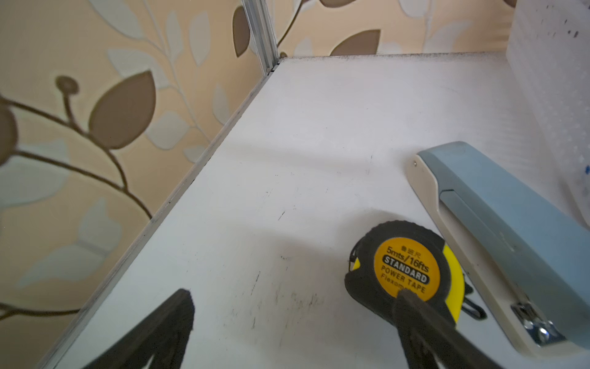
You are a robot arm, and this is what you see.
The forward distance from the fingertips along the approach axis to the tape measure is 4.0 centimetres.
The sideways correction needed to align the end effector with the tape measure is 7.8 centimetres to the right.
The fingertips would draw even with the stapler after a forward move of 4.0 centimetres.
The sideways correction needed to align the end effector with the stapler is 12.8 centimetres to the right.
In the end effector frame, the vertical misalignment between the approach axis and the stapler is 0.6 centimetres up.
